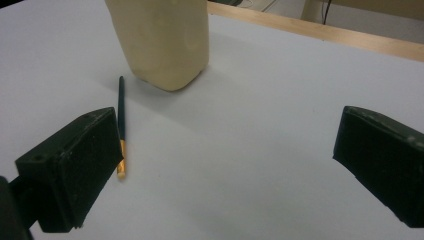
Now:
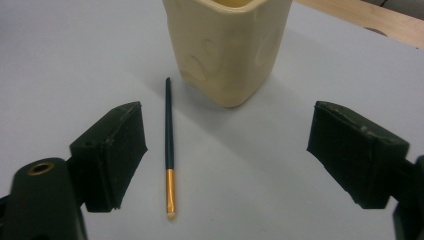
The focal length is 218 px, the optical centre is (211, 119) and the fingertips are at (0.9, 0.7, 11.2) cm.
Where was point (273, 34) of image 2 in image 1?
[196, 22]
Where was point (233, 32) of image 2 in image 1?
[157, 14]
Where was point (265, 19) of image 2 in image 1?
[183, 5]
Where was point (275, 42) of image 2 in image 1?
[202, 32]
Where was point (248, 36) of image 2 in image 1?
[171, 18]
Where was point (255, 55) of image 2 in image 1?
[183, 37]
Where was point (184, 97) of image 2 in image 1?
[136, 89]
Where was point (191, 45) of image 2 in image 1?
[133, 37]
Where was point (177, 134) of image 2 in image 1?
[129, 116]
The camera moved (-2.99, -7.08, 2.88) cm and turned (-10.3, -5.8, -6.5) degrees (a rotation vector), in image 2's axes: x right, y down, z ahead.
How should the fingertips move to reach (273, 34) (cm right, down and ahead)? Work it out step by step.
Match in image 1: (196, 22)
Lens distortion: small
Corrected for the turn = (196, 22) rotated by (10.3, 5.8, 6.5) degrees = (232, -30)
Shift in y = -30 - 34 = -64 px
Pixels from centre = -30 - 119 = -149 px
Depth = (focal length · move down - pixels from centre · move ahead) / shift = (218 · (-7.08) - (-149) · 2.88) / (-64) = (-1543.44 - (-429.12)) / (-64) = -1114.32 / (-64) = 17.4 cm
Right of the camera = (x - centre x) · depth / focal length = (273 - 211) · 17.4 / 218 = 4.9 cm
Down from the camera = (y - centre y) · depth / focal length = (34 - 119) · 17.4 / 218 = -6.8 cm
Offset = (right, down, depth) - fingertips = (4.9, -6.8, 17.4) - (0.9, 0.7, 11.2) = (4.0, -7.5, 6.2) cm
If I closed now, would that point be between the fingertips? no
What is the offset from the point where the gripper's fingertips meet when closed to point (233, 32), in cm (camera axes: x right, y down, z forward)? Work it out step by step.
Match in image 1: (157, 14)
Lens distortion: small
Corrected for the turn = (157, 14) rotated by (10.3, 5.8, 6.5) degrees = (191, -42)
Shift in y = -42 - 32 = -74 px
Pixels from centre = -42 - 119 = -161 px
Depth = (focal length · move down - pixels from centre · move ahead) / shift = (218 · (-7.08) - (-161) · 2.88) / (-74) = (-1543.44 - (-463.68)) / (-74) = -1079.76 / (-74) = 14.6 cm
Right of the camera = (x - centre x) · depth / focal length = (233 - 211) · 14.6 / 218 = 1.5 cm
Down from the camera = (y - centre y) · depth / focal length = (32 - 119) · 14.6 / 218 = -5.8 cm
Offset = (right, down, depth) - fingertips = (1.5, -5.8, 14.6) - (0.9, 0.7, 11.2) = (0.6, -6.5, 3.4) cm
If I closed now, would that point be between the fingertips? no
